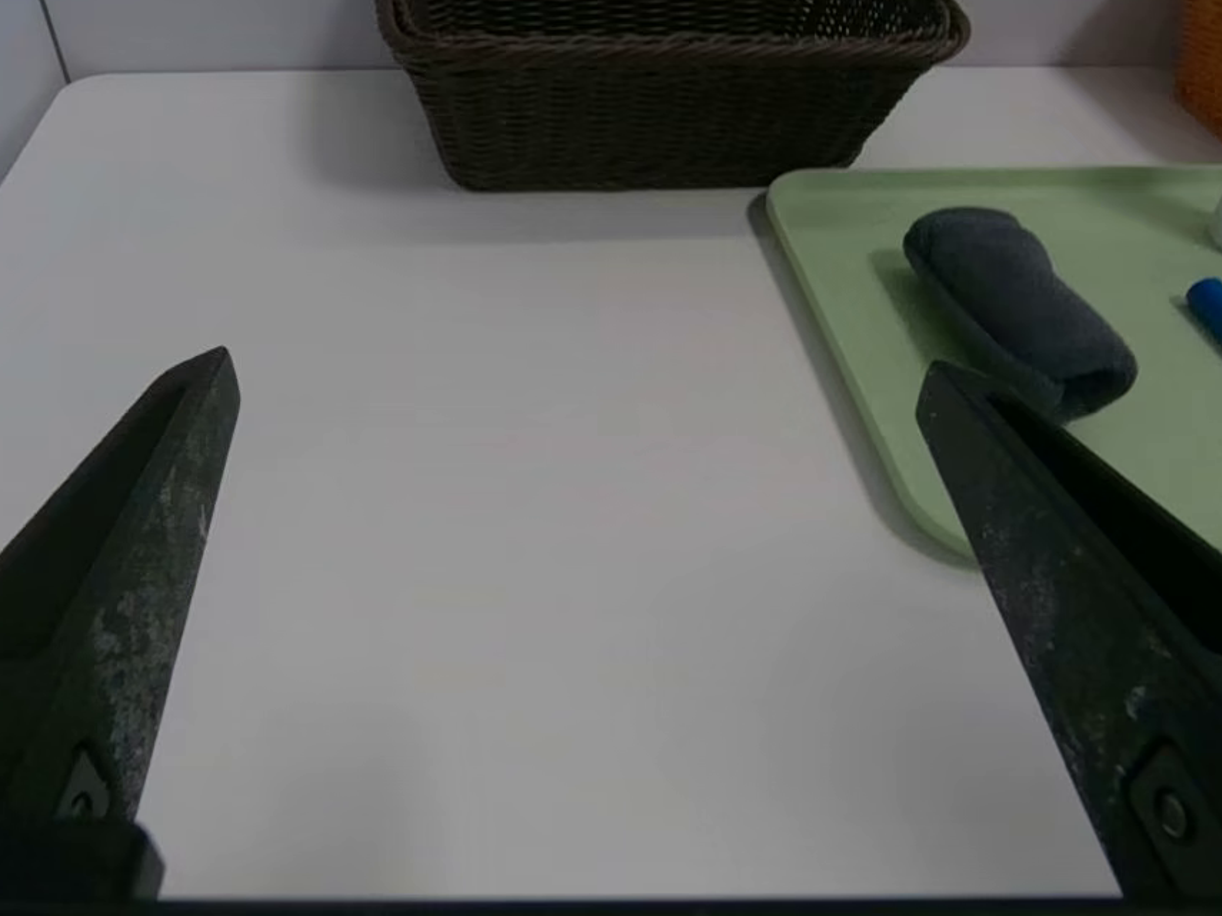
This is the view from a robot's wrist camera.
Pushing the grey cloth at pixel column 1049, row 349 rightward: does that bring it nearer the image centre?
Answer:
no
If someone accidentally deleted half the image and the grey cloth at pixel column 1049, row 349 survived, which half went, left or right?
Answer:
left
